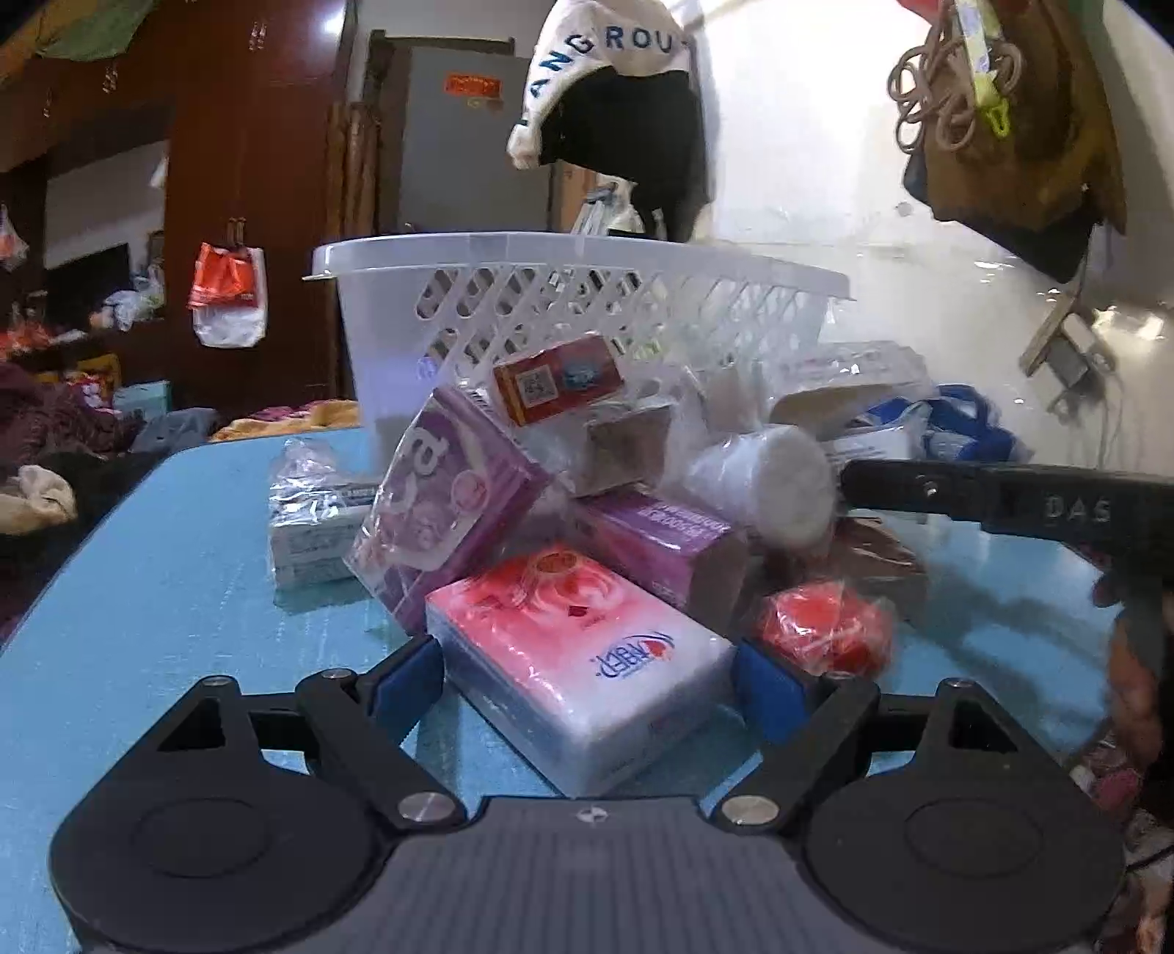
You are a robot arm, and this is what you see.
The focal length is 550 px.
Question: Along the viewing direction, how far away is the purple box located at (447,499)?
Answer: approx. 16.3 cm

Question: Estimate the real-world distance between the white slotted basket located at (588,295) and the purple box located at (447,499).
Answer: approx. 11.7 cm

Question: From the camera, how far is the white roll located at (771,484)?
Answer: approx. 16.3 cm

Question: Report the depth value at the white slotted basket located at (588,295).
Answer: approx. 22.2 cm

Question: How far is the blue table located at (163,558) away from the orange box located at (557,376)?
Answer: approx. 20.4 cm

